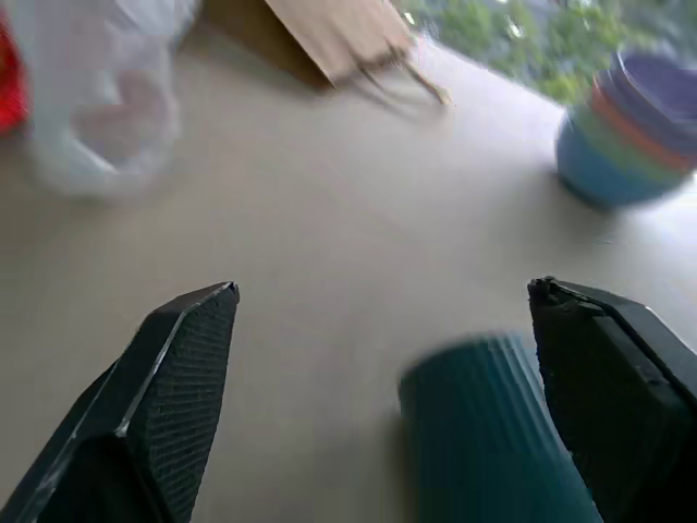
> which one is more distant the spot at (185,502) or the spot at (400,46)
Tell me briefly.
I'd go with the spot at (400,46).
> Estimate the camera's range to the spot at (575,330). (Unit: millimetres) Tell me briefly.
Its depth is about 79 millimeters.
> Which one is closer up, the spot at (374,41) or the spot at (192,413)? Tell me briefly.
Looks like the spot at (192,413).
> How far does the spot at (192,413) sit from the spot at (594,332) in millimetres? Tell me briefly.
I get 70 millimeters.
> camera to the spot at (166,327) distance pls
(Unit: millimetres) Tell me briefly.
It's roughly 70 millimeters from the lens.
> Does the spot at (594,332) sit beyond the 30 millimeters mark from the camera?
Yes
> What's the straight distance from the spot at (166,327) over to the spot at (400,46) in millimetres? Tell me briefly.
About 471 millimeters, straight-line.
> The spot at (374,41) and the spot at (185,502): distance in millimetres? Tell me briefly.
Estimated: 459 millimeters.
